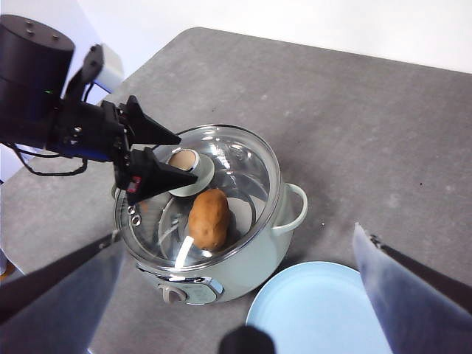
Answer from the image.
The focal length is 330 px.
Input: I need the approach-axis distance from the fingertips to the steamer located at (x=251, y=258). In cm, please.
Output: roughly 23.7 cm
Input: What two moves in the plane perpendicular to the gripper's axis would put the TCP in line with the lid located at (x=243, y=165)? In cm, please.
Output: right by 0.4 cm, down by 10.3 cm
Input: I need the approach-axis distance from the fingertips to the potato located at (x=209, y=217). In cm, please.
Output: roughly 29.8 cm
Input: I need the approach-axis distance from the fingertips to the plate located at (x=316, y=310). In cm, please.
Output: roughly 24.3 cm
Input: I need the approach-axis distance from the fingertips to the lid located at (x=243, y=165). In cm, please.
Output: roughly 38.4 cm
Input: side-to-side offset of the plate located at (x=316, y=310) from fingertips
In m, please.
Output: right by 0.103 m
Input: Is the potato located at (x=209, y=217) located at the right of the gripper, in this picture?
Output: no
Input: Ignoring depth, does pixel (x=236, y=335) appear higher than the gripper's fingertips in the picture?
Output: no
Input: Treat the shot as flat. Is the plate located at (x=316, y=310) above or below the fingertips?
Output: below
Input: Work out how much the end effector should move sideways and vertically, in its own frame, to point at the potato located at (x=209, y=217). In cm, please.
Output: left by 4.4 cm, down by 15.0 cm
